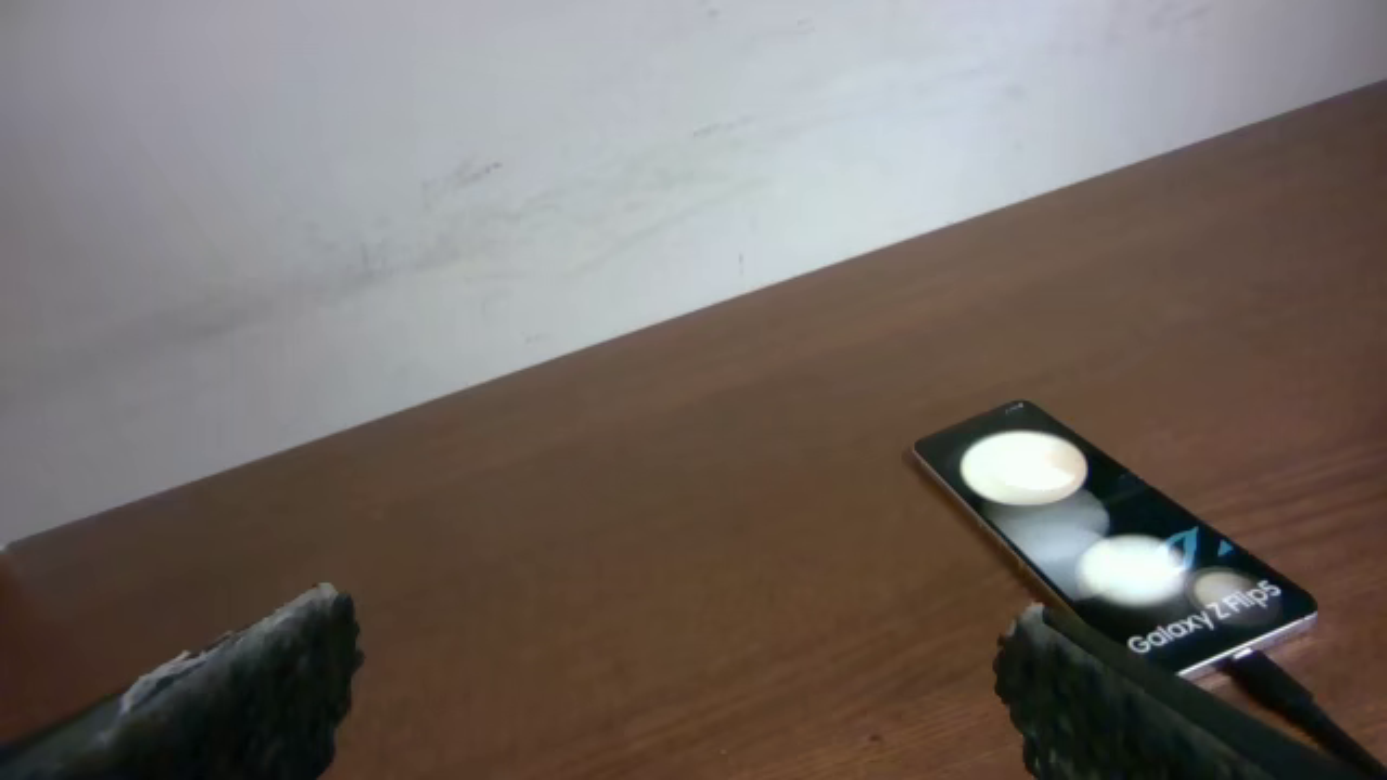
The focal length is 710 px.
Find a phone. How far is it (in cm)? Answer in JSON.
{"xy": [1158, 581], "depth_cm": 27.1}
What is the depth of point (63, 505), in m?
0.616
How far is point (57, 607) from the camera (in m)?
0.501
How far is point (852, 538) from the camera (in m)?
0.343
